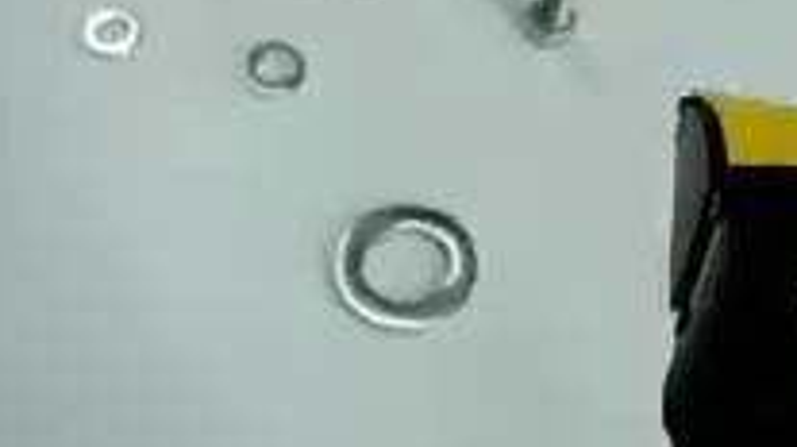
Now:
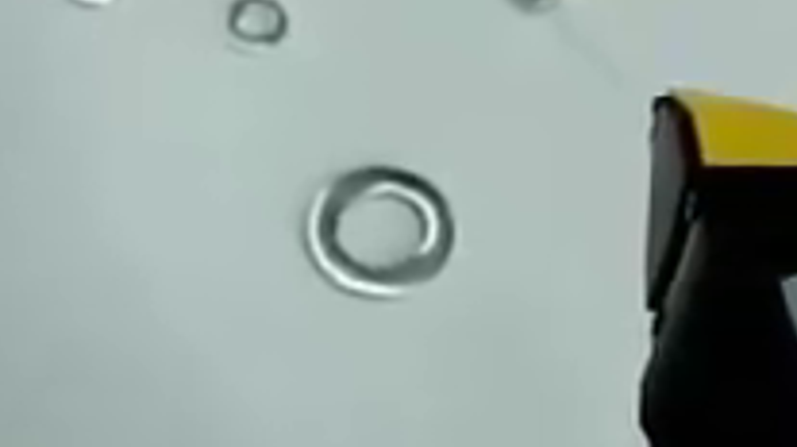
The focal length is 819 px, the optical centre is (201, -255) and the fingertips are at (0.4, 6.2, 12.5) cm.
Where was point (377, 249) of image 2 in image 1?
[401, 283]
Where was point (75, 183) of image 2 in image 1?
[97, 229]
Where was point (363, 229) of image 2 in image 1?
[388, 264]
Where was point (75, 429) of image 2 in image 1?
out of view
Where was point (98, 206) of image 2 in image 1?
[120, 251]
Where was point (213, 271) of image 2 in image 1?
[238, 311]
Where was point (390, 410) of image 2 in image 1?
[417, 439]
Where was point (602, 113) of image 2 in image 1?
[617, 143]
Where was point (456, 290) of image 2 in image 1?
[478, 322]
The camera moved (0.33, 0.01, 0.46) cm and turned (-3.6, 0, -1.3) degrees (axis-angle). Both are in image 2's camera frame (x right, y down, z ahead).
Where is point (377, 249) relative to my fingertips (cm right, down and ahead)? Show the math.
Match in image 1: (401, 283)
Lens distortion: too large to triangulate
Estimated depth ~ 16.8 cm
Right of the camera ~ 4.3 cm
Down from the camera ~ 12.2 cm
From the fingertips = (right, down, depth) - fingertips = (4.3, 12.2, 16.8) - (0.4, 6.2, 12.5) = (3.9, 6.0, 4.3) cm
Between the fingers? no
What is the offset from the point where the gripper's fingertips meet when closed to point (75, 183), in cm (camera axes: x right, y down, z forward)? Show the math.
Match in image 1: (97, 229)
Lens distortion: too large to triangulate
Estimated depth ~ 19.0 cm
Right of the camera ~ -3.3 cm
Down from the camera ~ 11.4 cm
From the fingertips = (right, down, depth) - fingertips = (-3.3, 11.4, 19.0) - (0.4, 6.2, 12.5) = (-3.7, 5.2, 6.5) cm
Between the fingers? no
